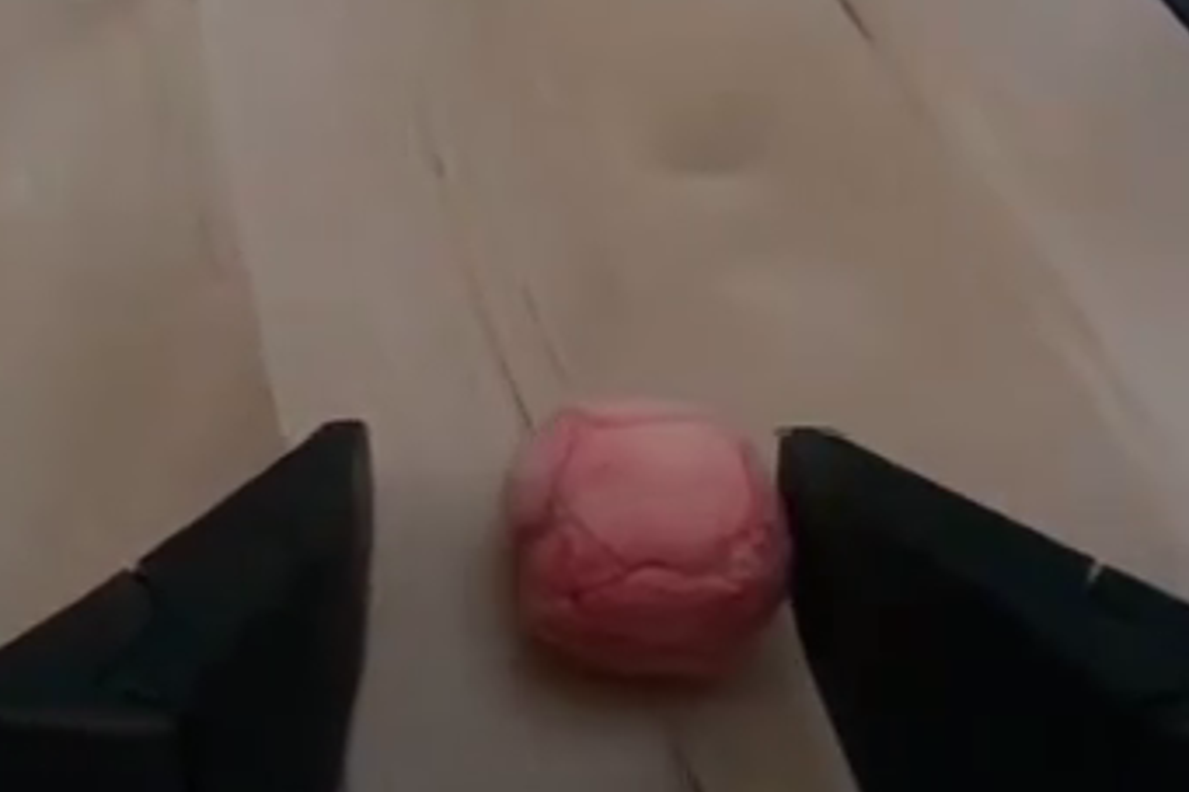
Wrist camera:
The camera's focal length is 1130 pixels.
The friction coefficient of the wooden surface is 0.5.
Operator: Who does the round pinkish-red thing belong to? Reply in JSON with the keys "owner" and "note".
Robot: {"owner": null, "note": "The photo can't show who owns it, so I can't tell."}
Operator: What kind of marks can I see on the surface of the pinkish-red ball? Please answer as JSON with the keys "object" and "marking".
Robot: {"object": "pinkish-red ball", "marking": "seam-like lines and creases"}
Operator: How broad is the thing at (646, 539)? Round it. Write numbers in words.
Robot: one inch
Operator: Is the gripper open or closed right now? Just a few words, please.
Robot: It's open.
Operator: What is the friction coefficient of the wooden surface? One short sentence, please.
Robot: The wooden surface has a friction coefficient of 0.5.
